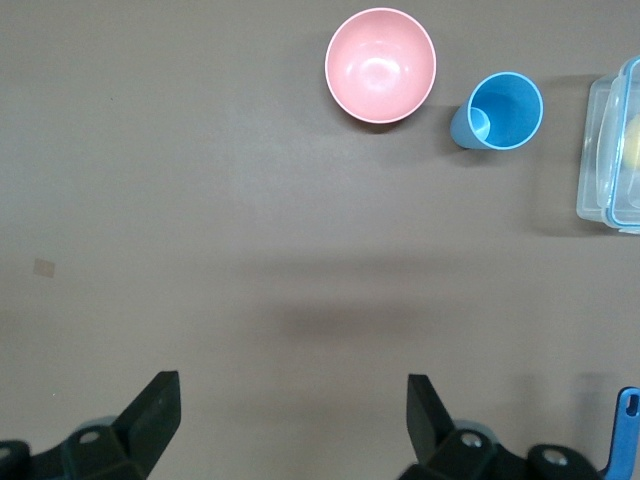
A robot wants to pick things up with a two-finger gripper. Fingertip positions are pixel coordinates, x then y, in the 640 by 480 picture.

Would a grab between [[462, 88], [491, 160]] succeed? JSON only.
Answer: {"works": true}

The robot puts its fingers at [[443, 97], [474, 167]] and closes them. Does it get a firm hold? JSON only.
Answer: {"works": false, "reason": "slips"}

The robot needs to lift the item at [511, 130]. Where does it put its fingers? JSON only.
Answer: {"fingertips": [[481, 78], [511, 151]]}

